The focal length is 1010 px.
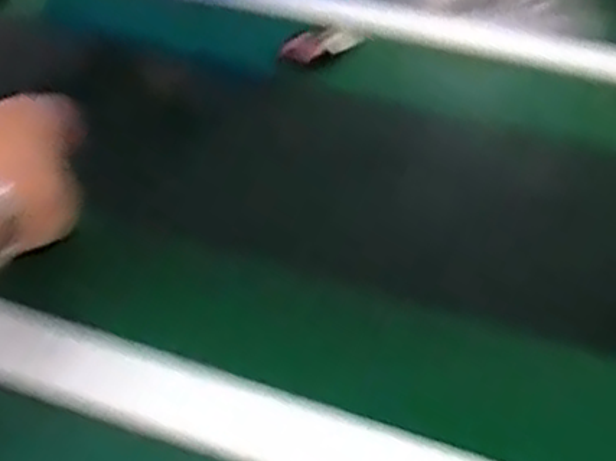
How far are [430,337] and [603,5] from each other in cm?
55.4

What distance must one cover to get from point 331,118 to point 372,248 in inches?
6.95

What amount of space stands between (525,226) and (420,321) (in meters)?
0.187

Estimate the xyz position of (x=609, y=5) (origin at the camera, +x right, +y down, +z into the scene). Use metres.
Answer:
(0.275, -0.205, 0.904)

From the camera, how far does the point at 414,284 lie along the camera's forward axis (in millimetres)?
1313

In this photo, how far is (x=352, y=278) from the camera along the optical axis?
129.3cm

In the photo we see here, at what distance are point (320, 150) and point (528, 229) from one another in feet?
0.959

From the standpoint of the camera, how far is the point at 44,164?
19.23 inches

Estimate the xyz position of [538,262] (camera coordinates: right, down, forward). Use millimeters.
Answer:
(305, 43, 1302)

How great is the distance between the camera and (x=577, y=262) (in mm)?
1293

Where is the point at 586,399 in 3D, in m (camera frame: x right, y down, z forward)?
(0.374, 0.228, 1.312)

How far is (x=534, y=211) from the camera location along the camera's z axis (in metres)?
1.290

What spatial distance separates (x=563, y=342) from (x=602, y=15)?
53.7 centimetres

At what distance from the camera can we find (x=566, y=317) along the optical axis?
1.312 meters

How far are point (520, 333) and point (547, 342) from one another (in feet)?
0.126

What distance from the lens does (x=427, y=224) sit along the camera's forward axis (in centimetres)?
130.2

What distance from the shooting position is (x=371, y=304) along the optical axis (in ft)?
4.270

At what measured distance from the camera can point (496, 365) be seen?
133.2 centimetres
